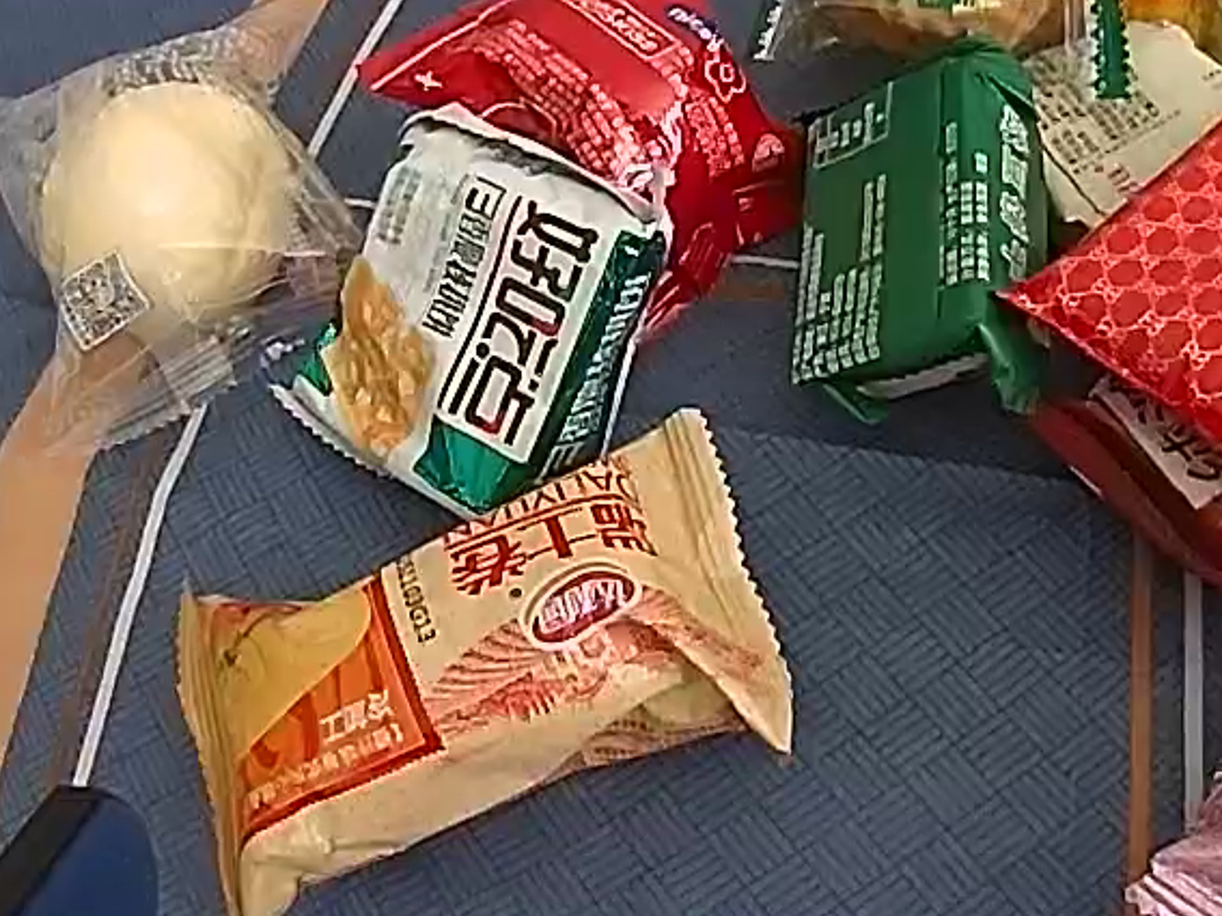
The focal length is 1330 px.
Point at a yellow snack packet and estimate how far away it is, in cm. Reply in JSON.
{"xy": [578, 628], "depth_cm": 19.0}
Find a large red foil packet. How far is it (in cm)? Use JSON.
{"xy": [602, 52], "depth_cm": 24.2}
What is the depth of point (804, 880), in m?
0.204
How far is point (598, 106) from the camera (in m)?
0.237
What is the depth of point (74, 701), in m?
0.231
